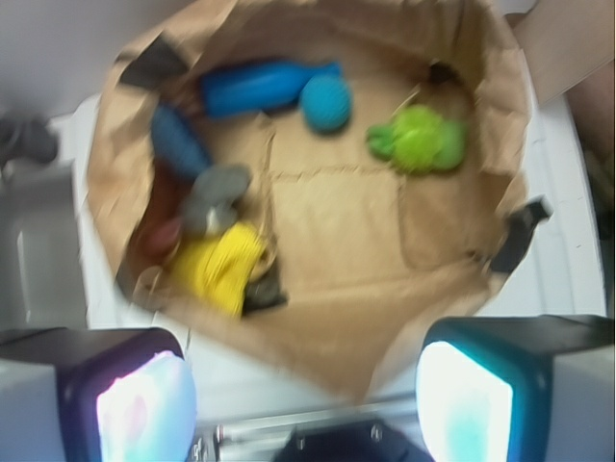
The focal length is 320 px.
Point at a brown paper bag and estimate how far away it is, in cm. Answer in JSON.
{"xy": [386, 252], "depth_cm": 25.0}
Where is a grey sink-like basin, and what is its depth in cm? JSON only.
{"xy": [41, 281], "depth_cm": 32.2}
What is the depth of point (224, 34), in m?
0.184
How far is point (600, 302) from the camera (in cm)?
24.8
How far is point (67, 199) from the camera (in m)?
0.305
